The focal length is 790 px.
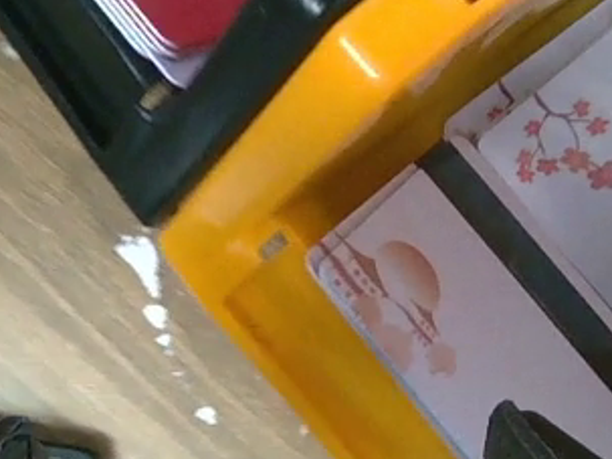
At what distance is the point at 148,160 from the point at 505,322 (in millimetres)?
65

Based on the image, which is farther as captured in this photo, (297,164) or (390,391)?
(390,391)

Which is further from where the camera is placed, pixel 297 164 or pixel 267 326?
pixel 267 326

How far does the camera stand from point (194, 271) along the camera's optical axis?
4.97 inches

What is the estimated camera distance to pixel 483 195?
0.484 feet

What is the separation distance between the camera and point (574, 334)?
0.14 meters

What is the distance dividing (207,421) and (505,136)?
0.275ft

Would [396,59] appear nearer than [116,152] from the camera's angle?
Yes

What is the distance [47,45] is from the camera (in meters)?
0.13

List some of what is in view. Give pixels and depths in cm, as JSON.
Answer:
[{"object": "orange bin", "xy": [364, 102], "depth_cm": 8.6}]

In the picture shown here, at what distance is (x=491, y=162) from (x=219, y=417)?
76 millimetres

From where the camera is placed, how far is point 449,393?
12.0 cm

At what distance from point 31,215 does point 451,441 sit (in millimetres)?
100

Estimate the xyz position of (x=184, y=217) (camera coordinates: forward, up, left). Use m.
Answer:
(0.117, 0.002, 0.018)

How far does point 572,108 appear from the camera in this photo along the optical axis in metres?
0.15

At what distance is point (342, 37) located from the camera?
84 mm

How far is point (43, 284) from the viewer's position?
0.551 ft

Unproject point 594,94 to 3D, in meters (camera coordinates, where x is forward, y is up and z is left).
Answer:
(0.147, 0.025, -0.053)
